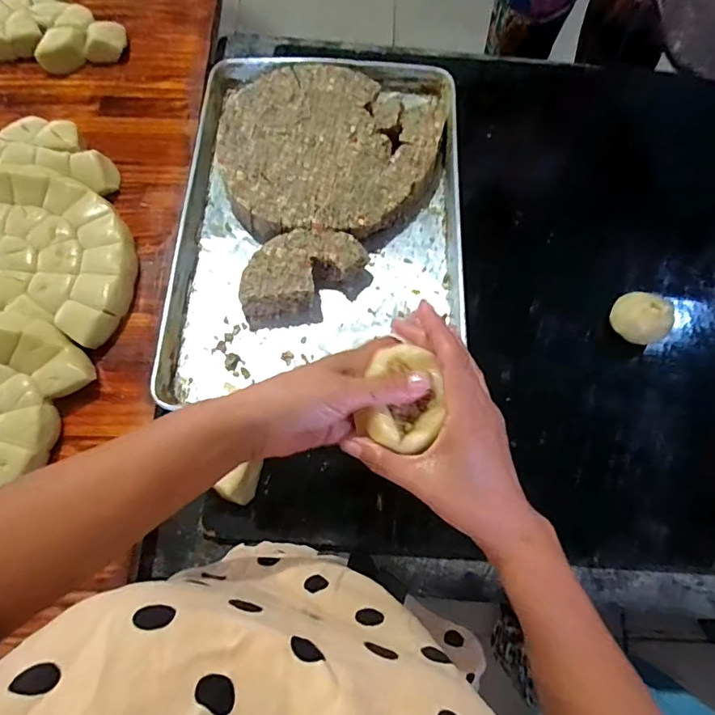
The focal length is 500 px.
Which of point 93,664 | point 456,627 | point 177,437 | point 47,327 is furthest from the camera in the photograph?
point 47,327

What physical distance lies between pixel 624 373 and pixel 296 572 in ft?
1.803

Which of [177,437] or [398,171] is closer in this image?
[177,437]

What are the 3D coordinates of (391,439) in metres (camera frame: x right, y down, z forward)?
(0.022, 0.055, 0.333)

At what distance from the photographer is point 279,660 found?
0.795 ft

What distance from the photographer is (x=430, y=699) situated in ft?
0.813

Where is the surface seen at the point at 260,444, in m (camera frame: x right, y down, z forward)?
(-0.064, 0.058, 0.331)

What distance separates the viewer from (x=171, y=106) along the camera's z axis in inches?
32.12

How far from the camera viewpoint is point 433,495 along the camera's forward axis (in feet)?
1.039

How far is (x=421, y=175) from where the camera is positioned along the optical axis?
75.2 cm

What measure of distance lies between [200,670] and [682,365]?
73.2 cm

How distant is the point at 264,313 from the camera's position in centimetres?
71.4

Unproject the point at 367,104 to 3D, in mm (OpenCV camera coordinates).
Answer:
(16, -402, 795)

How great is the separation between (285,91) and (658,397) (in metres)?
0.723

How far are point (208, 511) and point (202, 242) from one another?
389mm

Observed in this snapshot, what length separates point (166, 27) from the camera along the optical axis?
0.855 metres

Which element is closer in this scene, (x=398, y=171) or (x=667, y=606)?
(x=667, y=606)

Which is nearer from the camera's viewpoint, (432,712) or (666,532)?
(432,712)

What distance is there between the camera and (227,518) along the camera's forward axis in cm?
62.8

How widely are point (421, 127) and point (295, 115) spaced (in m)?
0.198

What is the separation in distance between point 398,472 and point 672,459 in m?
0.533

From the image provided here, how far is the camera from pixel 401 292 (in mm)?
740

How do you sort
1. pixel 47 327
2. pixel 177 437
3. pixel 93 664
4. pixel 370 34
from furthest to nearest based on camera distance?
pixel 370 34, pixel 47 327, pixel 177 437, pixel 93 664
